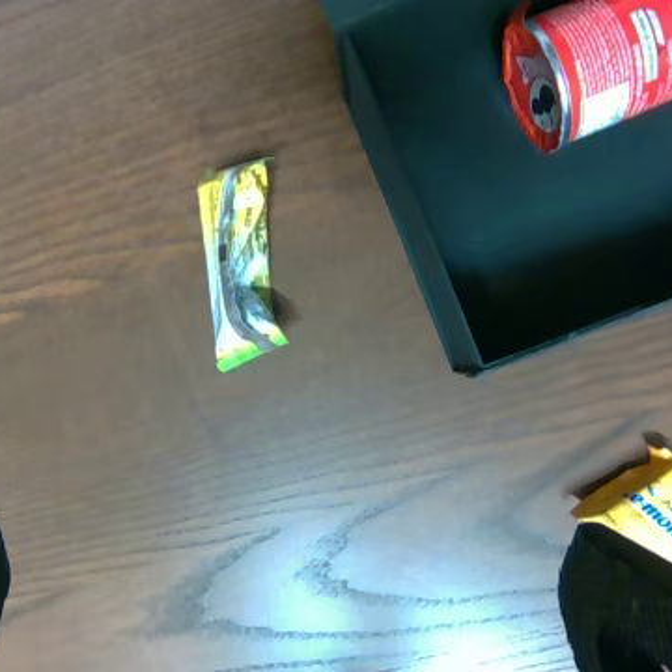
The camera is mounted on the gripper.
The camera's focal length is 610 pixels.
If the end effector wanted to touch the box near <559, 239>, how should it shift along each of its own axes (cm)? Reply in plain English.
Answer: In the gripper's own frame, the offset from the fingertips to the box near <559, 239> is 16.1 cm to the right, 3.1 cm down and 26.6 cm forward.
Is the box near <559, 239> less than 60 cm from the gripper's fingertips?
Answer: Yep.
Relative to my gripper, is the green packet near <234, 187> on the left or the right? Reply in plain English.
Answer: To grasp the green packet near <234, 187>, the jaws have to slide left.
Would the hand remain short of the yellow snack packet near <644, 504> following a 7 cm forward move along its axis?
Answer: Yep.
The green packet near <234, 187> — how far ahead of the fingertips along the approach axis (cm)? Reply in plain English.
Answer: For the fingertips to be even with the green packet near <234, 187>, the arm must advance 28.1 cm.
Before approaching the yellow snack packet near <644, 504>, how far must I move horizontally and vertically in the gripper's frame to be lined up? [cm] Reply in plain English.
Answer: To center the yellow snack packet near <644, 504> on the tool axis, the gripper moves 19.1 cm to the right and 14.4 cm down.
